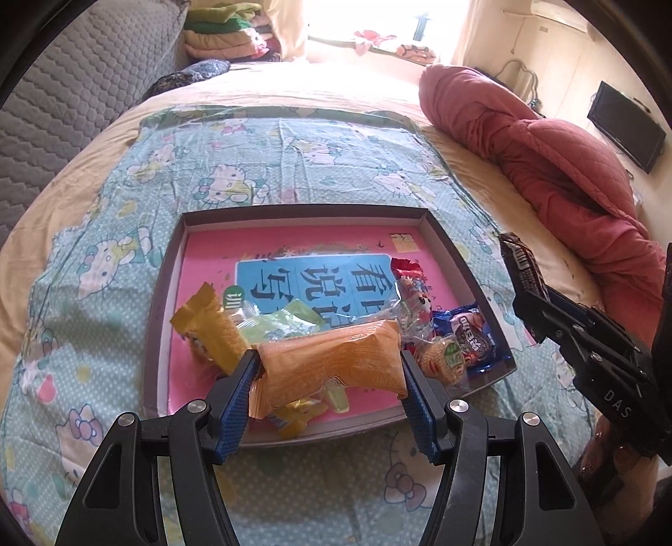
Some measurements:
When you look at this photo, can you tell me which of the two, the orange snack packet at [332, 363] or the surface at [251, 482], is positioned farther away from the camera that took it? surface at [251, 482]
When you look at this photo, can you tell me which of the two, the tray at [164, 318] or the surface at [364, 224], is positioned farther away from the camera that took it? surface at [364, 224]
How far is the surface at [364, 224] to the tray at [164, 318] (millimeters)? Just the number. 242
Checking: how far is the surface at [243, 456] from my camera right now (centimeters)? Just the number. 14.8
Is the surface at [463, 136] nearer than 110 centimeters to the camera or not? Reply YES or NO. YES
